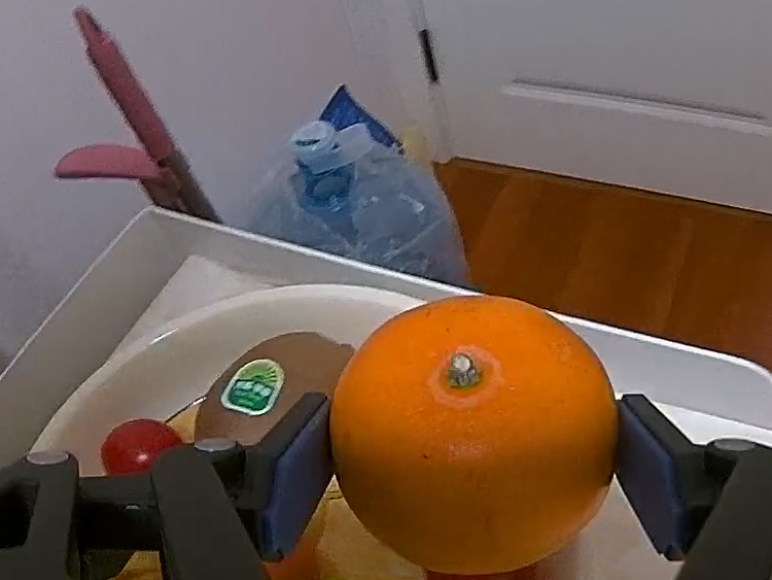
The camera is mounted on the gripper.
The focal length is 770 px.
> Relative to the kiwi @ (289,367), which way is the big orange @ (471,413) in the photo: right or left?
right
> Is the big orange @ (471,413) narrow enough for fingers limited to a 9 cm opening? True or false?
true
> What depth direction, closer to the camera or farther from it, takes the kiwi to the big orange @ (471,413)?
closer
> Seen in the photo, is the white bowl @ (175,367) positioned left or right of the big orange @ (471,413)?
left
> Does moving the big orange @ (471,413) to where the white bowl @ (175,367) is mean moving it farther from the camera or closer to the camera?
farther
